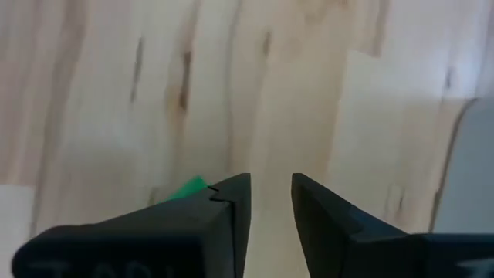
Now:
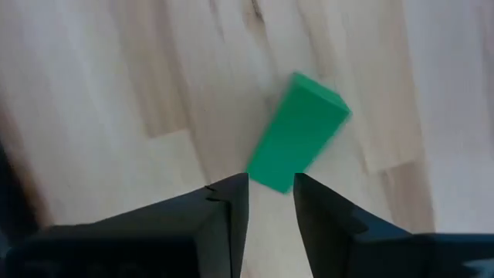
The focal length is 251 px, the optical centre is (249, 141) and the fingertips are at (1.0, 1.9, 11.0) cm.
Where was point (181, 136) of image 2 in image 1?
[23, 191]
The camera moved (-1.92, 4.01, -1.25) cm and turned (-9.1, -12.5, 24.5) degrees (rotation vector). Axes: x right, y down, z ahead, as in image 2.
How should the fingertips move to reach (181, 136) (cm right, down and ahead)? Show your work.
In image 1: (23, 191)
Lens distortion: small
Corrected for the turn = (23, 191) rotated by (9.1, 12.5, -24.5) degrees = (137, 211)
Shift in y = 211 − 136 = 75 px
Pixels from centre = 211 − 141 = 70 px
Depth = (focal length × move down − pixels from centre × move ahead) ÷ shift = (251 × 4.01 − 70 × (-1.25)) ÷ 75 = (1006.51 − (-87.5)) ÷ 75 = 1094.01 ÷ 75 = 14.6 cm
Right of the camera = (x − centre x) × depth ÷ focal length = (181 − 249) × 14.6 ÷ 251 = -4.0 cm
Down from the camera = (y − centre y) × depth ÷ focal length = (136 − 141) × 14.6 ÷ 251 = -0.3 cm
Offset = (right, down, depth) − fingertips = (-4.0, -0.3, 14.6) − (1.0, 1.9, 11.0) = (-5.0, -2.2, 3.6) cm
Between the fingers? no
